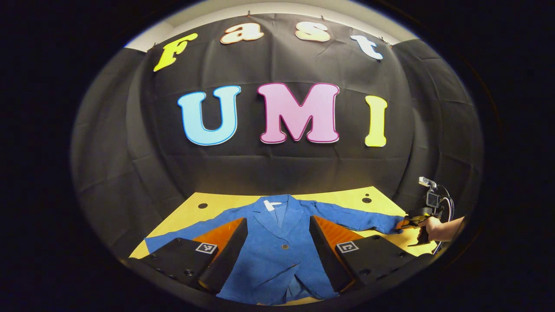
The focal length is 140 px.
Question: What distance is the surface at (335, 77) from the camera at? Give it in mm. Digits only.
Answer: 492

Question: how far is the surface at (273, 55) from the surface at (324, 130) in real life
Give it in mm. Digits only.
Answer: 484

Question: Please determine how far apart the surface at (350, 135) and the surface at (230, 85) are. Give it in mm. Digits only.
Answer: 641

